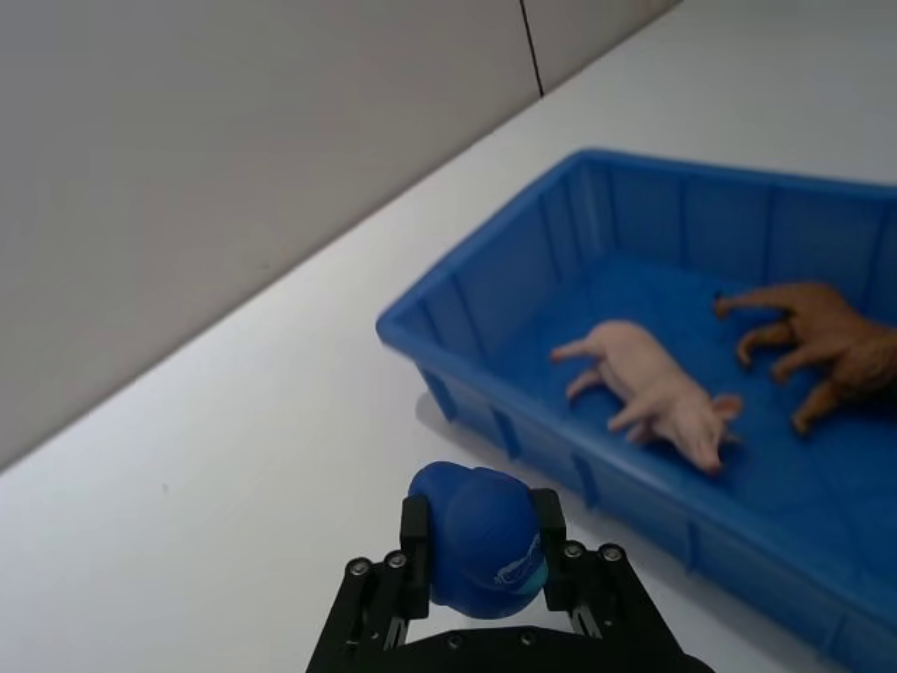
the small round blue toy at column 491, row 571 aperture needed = 3.0 centimeters
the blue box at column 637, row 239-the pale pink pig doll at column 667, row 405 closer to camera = the pale pink pig doll
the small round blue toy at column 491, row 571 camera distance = 15.2 centimeters
